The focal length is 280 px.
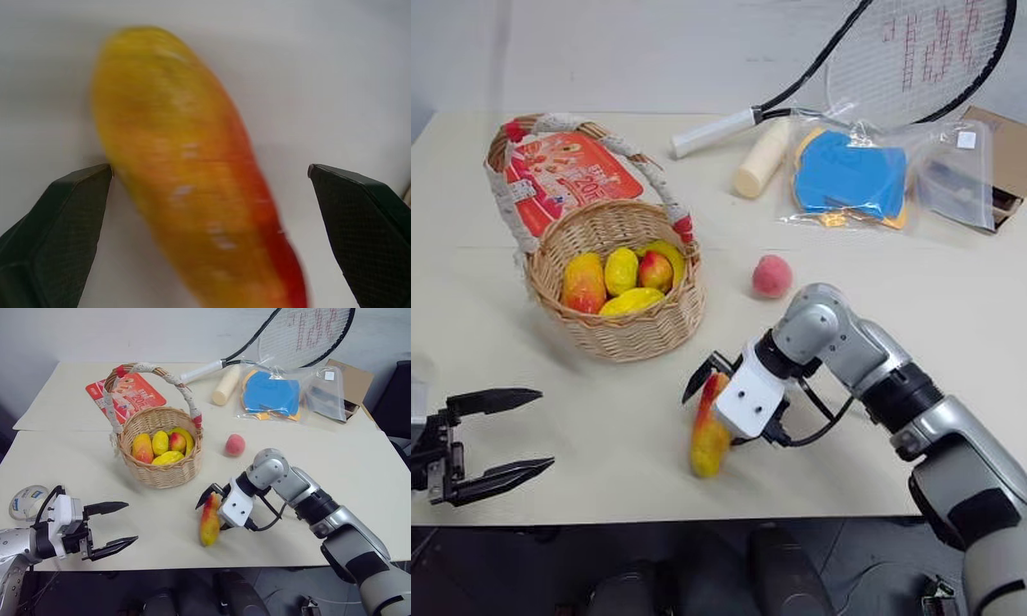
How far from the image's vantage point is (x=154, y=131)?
8.2cm

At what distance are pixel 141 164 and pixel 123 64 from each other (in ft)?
0.105

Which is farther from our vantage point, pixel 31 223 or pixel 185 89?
pixel 185 89

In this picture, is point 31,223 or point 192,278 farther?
point 192,278

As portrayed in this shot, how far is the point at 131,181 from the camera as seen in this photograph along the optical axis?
86 mm

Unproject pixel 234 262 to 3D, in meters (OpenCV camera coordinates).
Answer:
(0.008, 0.031, 0.082)

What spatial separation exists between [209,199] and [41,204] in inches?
1.70

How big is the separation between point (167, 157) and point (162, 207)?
0.015 metres

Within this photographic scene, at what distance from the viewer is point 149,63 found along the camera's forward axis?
8.6 cm

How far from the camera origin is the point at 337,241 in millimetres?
86

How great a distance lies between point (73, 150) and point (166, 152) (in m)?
0.040

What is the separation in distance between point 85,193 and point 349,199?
0.072 meters

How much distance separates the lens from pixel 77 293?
69 mm

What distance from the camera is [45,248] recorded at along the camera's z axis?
56 millimetres

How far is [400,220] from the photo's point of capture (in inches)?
2.50

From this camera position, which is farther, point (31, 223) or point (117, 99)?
point (117, 99)

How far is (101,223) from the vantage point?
88mm

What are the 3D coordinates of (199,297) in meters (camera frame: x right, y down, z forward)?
(-0.002, 0.044, 0.088)

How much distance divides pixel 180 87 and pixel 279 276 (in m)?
0.064

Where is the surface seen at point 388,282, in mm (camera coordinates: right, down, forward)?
(41, 29, 65)

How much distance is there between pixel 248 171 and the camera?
9.2 cm
